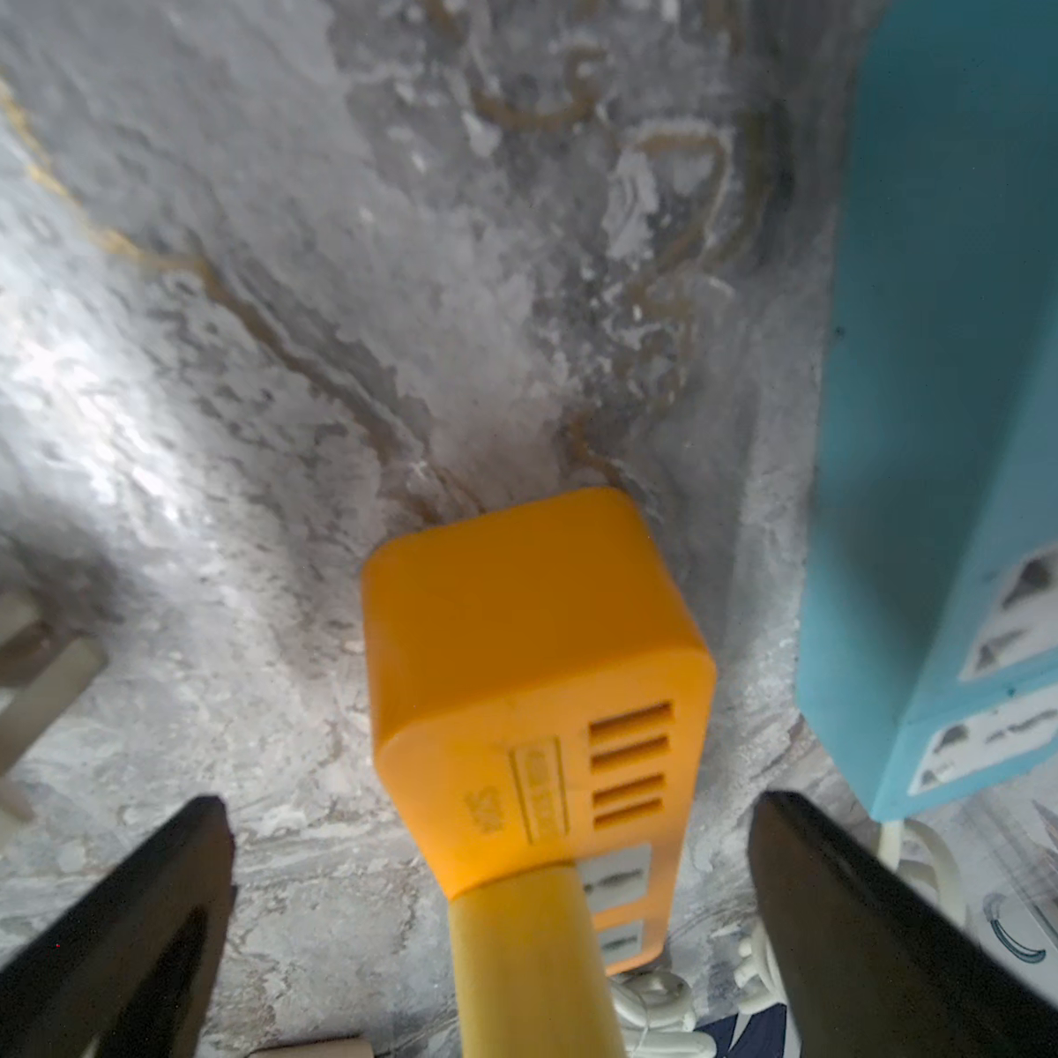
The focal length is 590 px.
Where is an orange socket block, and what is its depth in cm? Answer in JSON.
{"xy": [543, 674], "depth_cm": 7.5}
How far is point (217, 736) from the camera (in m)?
0.119
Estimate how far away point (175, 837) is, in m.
0.080
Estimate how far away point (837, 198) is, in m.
0.079
